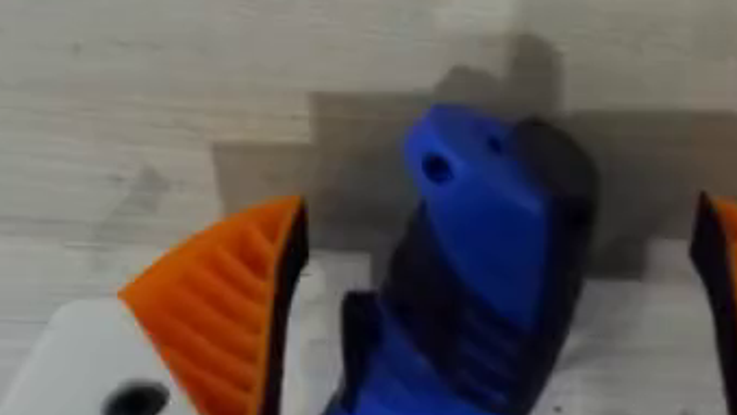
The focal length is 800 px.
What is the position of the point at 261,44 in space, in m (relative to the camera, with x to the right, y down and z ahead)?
(-0.024, -0.037, 0.187)

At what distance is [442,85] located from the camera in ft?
0.609

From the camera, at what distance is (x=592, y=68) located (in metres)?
0.177

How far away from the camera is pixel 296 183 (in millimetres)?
207

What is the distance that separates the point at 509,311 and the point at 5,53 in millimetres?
132

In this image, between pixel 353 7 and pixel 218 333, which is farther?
pixel 353 7

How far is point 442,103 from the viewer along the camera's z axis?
0.617ft

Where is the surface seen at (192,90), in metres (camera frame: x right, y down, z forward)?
(-0.041, -0.028, 0.197)

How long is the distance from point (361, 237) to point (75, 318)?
0.284 ft

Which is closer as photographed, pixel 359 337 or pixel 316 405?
pixel 359 337

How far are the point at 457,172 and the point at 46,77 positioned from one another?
0.100m

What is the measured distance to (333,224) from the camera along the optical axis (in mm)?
213

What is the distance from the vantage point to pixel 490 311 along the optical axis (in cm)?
18.0

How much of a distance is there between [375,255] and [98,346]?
9.4 cm

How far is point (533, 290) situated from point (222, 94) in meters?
0.087

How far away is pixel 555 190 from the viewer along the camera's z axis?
0.179 metres

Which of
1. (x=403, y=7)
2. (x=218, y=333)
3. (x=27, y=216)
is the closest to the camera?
(x=218, y=333)

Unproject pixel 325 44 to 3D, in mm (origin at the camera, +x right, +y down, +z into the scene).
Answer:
(-9, -37, 185)

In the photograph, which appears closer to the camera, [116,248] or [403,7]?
[403,7]

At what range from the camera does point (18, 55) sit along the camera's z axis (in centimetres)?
19.9

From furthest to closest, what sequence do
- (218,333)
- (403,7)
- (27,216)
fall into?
(27,216), (403,7), (218,333)

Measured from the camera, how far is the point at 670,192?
0.192 m
